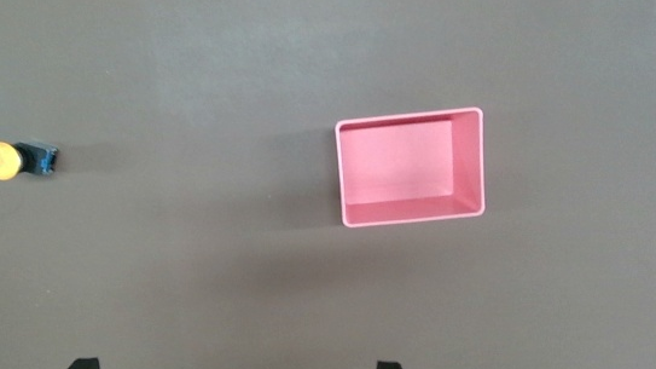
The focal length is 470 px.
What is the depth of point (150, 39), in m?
0.522
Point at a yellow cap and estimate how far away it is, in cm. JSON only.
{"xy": [3, 161], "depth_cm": 47.3}
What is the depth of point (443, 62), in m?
0.514
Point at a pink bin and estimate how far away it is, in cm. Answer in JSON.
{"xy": [411, 167], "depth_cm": 53.6}
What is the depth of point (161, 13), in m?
0.516
